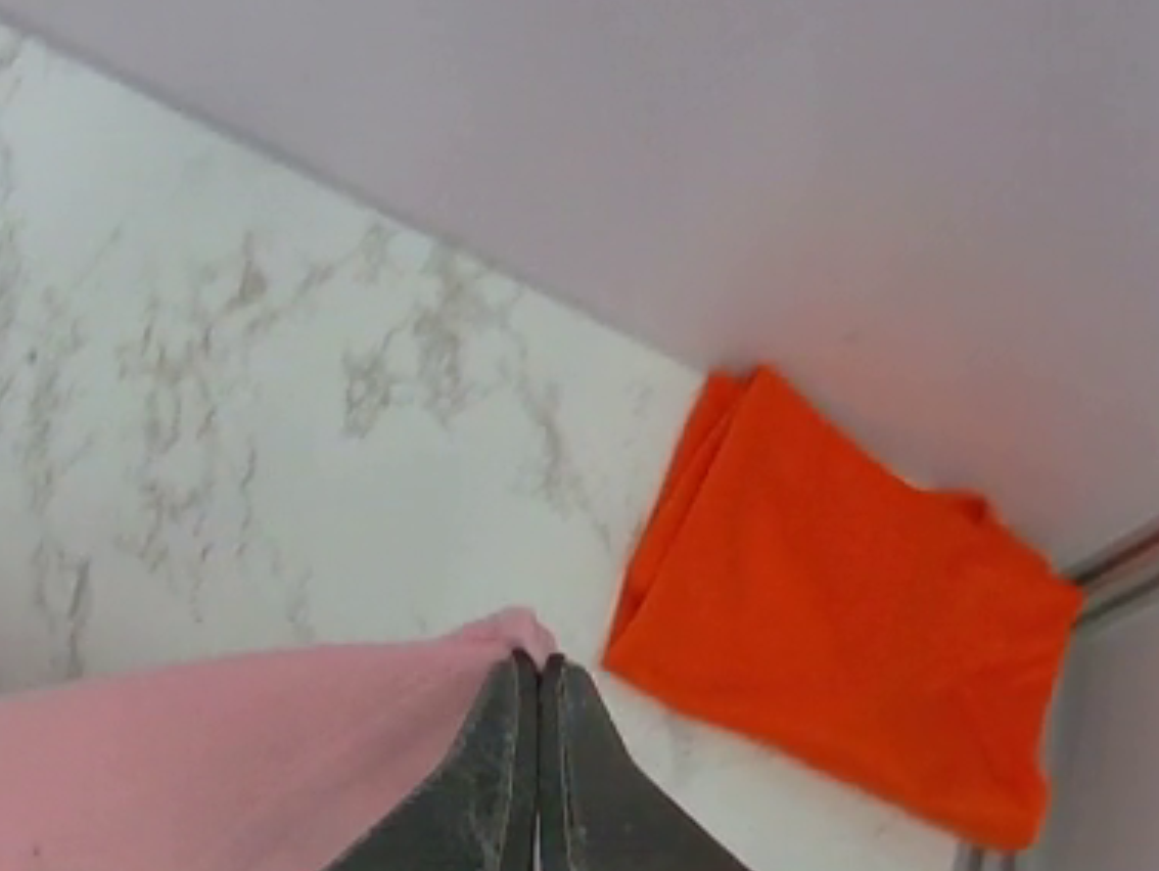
[request] Where in the image do you see the folded orange t-shirt, and how far from the camera (in m)? (Use 'NOT_FOUND' if it's out of view.)
[reply] 853,602, 0.61 m
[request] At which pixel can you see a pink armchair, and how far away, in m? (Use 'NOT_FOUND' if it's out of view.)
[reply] NOT_FOUND
